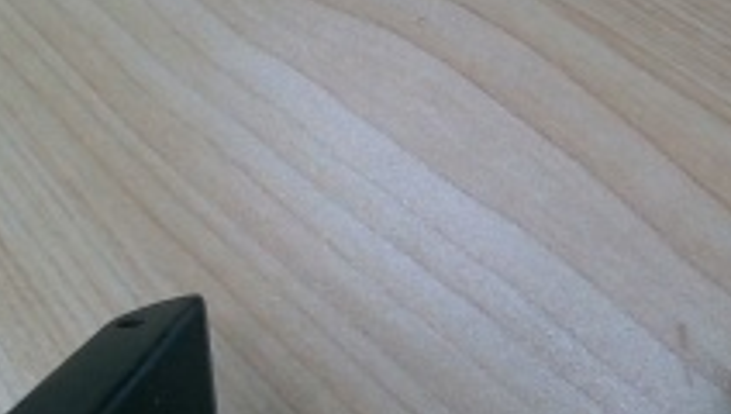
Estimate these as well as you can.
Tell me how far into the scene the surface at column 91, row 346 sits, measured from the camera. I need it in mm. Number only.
76
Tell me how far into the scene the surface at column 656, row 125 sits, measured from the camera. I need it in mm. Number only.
128
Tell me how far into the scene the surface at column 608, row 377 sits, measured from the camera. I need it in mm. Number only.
103
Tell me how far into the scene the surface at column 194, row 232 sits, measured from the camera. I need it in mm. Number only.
123
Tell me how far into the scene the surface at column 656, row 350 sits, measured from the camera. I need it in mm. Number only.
105
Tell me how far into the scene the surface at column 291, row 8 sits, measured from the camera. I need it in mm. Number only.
151
